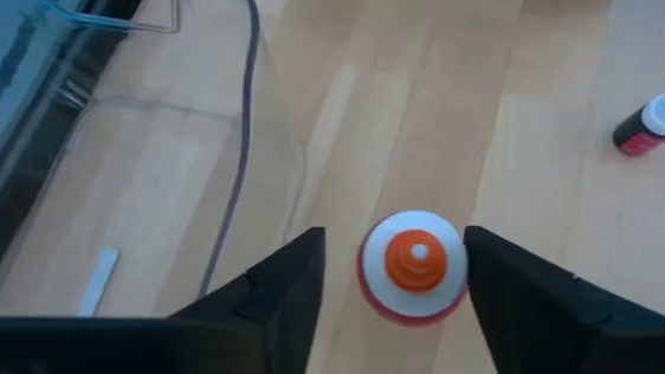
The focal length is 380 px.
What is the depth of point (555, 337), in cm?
6.4
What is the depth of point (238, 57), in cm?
24.1
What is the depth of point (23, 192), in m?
0.223
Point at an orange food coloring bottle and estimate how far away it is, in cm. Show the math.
Pixel: (413, 265)
Opposite edges: (411, 211), (411, 323)
Size in pixels = 323 - 211 = 112 px
Real size ≈ 2.8 cm
Depth = focal length × real size / size in pixels = 380 × 2.8 / 112 = 9.5 cm
